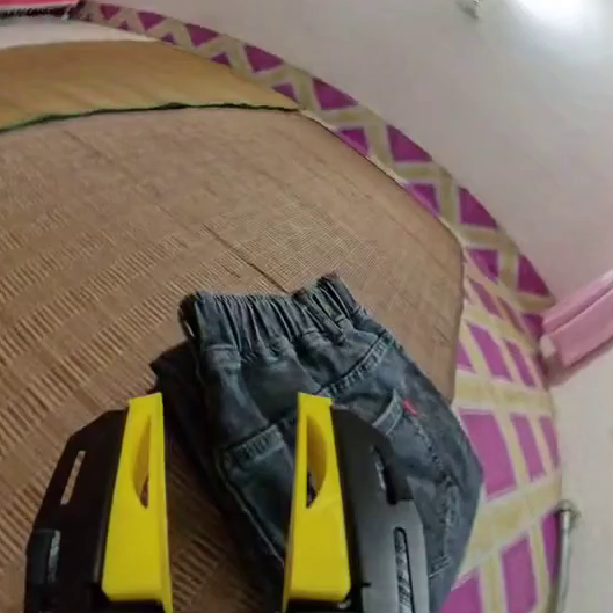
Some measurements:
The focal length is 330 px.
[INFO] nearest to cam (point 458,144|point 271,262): point 271,262
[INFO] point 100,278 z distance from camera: 25 cm
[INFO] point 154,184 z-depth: 39 cm
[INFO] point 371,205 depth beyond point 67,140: 53 cm
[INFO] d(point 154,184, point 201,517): 39 cm
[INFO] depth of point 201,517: 16 cm
